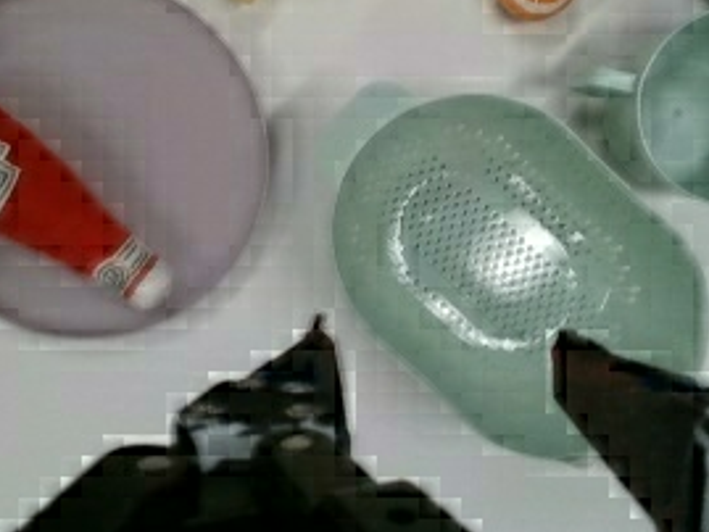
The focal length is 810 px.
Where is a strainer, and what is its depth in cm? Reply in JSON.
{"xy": [504, 248], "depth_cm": 55.1}
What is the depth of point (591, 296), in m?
0.544
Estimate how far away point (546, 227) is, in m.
0.545
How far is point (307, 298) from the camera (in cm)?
58.8
